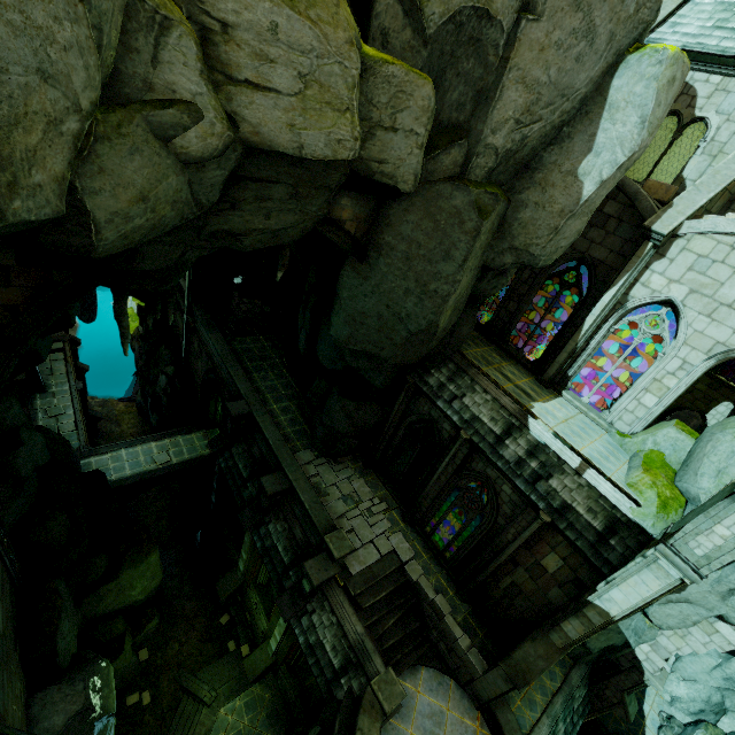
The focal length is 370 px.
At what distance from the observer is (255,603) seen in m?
18.9

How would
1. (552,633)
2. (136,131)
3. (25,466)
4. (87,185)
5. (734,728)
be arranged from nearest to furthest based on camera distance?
(87,185) → (136,131) → (25,466) → (552,633) → (734,728)

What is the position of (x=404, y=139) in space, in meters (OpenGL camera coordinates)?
(0.87, 5.30, -8.55)

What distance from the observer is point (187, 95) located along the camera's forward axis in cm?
555

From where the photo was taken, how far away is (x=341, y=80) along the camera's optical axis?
6.66 m

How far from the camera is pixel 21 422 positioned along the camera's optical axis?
9.98 meters

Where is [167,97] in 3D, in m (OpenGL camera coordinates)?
(-2.95, 3.98, -5.40)

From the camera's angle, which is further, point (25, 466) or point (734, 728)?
point (734, 728)

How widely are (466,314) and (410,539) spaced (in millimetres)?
9892

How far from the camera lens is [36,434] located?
1049 cm

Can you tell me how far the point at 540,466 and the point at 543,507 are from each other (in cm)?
126

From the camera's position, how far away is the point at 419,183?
9.88 metres

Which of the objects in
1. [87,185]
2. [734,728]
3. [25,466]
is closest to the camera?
[87,185]

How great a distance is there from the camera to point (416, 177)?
9344mm

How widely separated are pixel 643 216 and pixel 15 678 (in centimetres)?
2231

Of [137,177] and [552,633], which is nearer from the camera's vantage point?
[137,177]

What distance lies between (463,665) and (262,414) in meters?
13.0

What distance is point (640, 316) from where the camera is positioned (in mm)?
12555

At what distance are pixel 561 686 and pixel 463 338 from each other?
13805mm

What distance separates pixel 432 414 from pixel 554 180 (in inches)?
349

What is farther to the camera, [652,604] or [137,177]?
[652,604]

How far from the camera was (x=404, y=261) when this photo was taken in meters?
10.7

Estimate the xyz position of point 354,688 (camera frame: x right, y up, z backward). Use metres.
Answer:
(-0.45, -10.84, -12.41)
